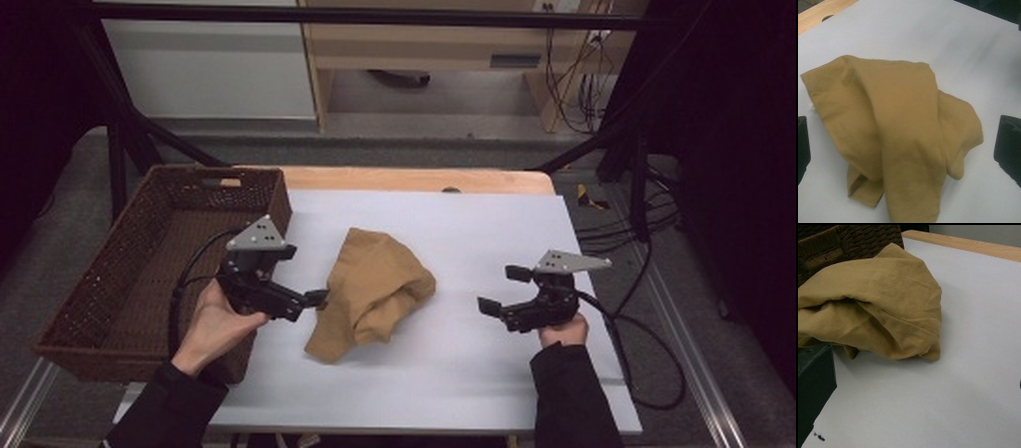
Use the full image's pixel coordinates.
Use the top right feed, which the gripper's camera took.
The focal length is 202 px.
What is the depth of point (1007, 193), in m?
0.258
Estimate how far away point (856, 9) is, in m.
0.487
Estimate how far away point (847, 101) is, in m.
0.241
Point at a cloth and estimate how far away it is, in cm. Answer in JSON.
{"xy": [902, 126], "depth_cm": 19.6}
